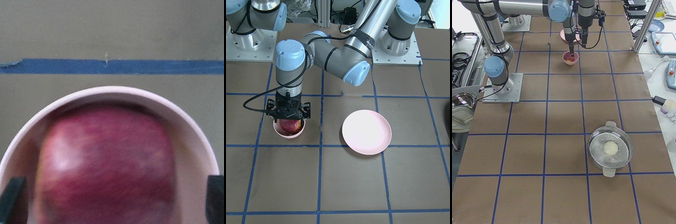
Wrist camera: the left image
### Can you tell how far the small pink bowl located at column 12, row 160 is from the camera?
Roughly 16.1 centimeters from the viewpoint.

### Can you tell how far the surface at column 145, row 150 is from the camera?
Roughly 16.4 centimeters from the viewpoint.

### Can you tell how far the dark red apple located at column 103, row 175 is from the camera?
Roughly 15.4 centimeters from the viewpoint.

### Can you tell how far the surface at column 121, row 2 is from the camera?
Roughly 21.2 centimeters from the viewpoint.

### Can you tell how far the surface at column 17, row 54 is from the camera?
Roughly 20.3 centimeters from the viewpoint.

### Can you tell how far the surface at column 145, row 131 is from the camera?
Roughly 17.0 centimeters from the viewpoint.

